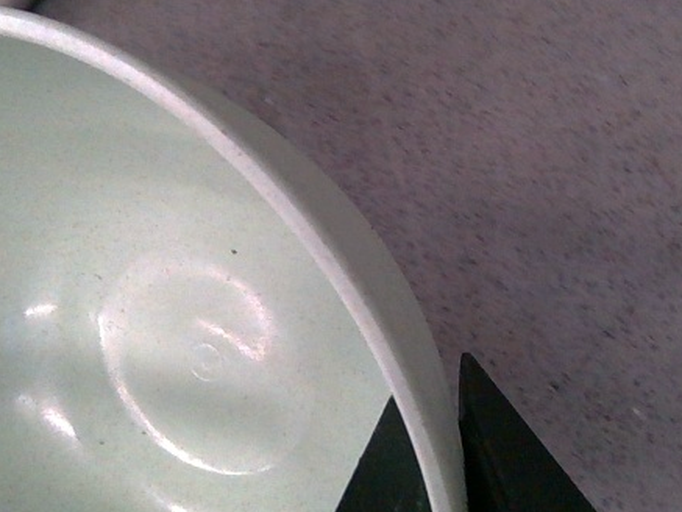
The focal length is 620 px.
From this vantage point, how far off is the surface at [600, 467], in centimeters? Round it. 23 centimeters
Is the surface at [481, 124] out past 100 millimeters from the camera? Yes
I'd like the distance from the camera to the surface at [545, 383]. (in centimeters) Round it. 24 centimeters
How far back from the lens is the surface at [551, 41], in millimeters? 290 millimeters
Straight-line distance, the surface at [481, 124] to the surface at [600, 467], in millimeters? 154 millimeters
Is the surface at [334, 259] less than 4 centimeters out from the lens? No
